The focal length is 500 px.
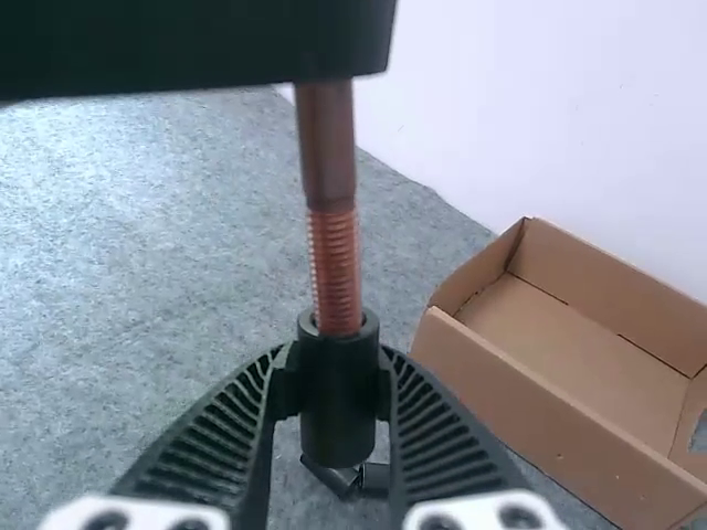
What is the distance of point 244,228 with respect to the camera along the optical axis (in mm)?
463

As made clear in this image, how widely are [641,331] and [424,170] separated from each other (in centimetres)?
28.2

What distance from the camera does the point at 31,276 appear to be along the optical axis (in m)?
0.371

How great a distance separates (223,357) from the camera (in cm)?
35.0

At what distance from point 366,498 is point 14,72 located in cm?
28.0

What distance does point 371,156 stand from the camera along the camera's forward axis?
622 millimetres

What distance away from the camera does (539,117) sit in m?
0.468

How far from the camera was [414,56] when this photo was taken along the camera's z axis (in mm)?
532

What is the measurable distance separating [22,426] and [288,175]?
1.132 ft

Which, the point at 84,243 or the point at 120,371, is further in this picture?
the point at 84,243

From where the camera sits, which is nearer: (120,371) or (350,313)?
(350,313)

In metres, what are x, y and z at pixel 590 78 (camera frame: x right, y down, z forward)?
(0.193, -0.159, 0.427)

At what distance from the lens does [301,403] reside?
0.126 meters

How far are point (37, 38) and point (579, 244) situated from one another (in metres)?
0.429

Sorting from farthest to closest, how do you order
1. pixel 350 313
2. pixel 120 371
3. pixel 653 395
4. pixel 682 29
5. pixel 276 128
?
1. pixel 276 128
2. pixel 653 395
3. pixel 682 29
4. pixel 120 371
5. pixel 350 313

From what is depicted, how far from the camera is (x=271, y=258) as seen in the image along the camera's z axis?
436mm

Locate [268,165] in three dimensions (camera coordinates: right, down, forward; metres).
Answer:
(-0.106, -0.112, 0.555)

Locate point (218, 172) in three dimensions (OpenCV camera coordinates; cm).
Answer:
(-15.3, -9.7, 52.3)

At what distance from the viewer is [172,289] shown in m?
0.388

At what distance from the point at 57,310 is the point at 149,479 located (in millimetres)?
328

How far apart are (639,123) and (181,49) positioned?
43.1cm

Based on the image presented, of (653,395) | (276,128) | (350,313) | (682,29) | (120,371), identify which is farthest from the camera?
(276,128)
